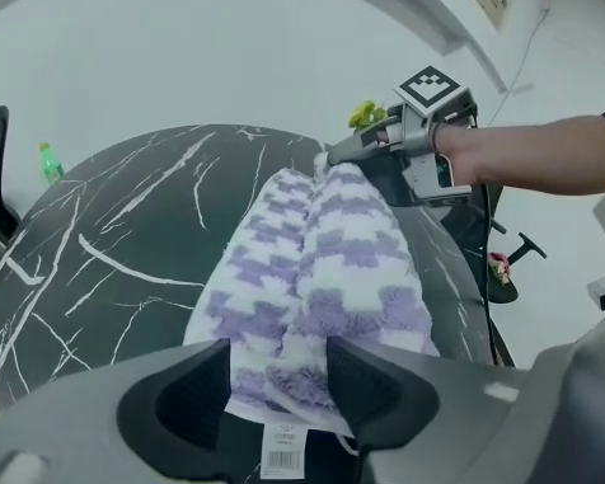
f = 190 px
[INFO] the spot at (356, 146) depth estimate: 23.0 cm
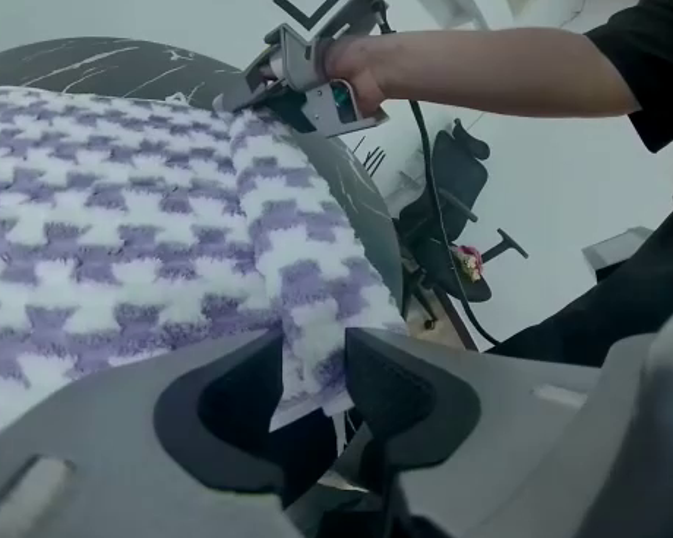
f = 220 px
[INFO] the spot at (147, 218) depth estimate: 12.0 cm
